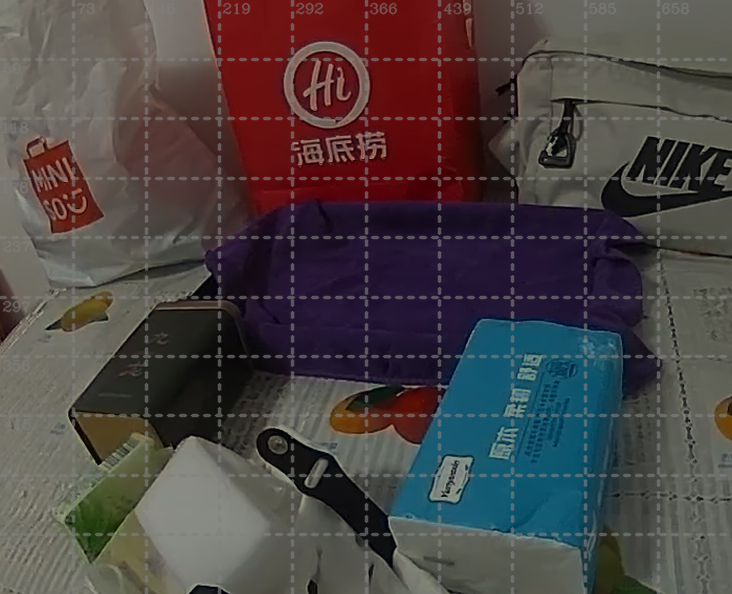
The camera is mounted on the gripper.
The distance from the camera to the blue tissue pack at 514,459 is 28 centimetres.
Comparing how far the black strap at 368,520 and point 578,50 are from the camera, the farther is point 578,50.
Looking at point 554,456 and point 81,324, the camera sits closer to point 554,456.
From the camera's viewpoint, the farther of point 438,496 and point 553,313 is point 553,313.
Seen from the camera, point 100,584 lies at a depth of 29 centimetres.
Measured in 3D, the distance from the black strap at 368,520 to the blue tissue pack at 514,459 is 8 centimetres.
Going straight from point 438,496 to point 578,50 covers 43 centimetres.
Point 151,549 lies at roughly 31 centimetres from the camera.
